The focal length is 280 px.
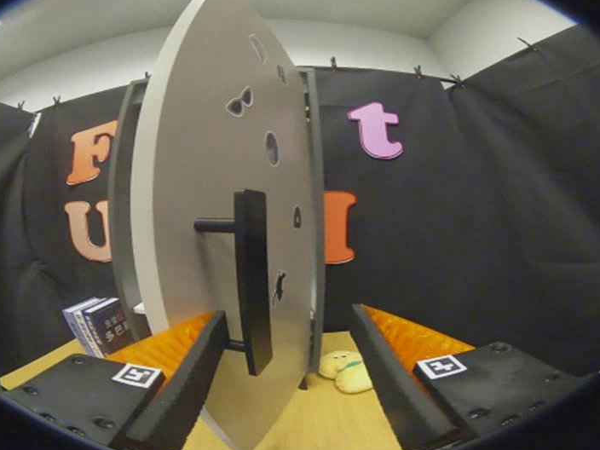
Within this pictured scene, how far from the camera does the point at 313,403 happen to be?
0.532m

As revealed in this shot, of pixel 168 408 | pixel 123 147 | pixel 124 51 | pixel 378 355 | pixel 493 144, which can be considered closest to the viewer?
pixel 168 408

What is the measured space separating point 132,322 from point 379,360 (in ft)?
2.006

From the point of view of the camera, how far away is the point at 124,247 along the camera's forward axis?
1.625ft

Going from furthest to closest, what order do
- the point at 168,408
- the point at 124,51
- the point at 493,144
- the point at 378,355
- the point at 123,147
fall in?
the point at 124,51
the point at 493,144
the point at 123,147
the point at 378,355
the point at 168,408

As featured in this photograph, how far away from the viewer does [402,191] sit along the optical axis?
866mm

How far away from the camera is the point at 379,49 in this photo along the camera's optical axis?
1.369 m

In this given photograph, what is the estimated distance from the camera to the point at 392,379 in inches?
3.39

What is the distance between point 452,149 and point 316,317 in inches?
31.85

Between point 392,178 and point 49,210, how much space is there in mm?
1356

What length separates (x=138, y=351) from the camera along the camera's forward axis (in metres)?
0.094

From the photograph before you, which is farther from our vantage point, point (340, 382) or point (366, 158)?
point (366, 158)

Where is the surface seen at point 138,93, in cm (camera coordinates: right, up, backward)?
(-32.7, 31.0, -44.1)

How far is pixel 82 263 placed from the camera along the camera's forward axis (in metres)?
0.868

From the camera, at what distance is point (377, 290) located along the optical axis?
2.944ft

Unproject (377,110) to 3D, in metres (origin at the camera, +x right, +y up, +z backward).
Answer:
(0.269, 0.440, -0.845)

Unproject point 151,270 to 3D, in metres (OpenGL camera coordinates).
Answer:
(-0.075, -0.027, -0.126)

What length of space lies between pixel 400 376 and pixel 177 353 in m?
0.092

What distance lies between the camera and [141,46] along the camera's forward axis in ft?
3.661

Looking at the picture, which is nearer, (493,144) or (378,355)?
(378,355)

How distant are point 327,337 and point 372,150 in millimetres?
729

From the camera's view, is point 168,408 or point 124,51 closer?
point 168,408

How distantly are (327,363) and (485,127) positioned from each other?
988 millimetres
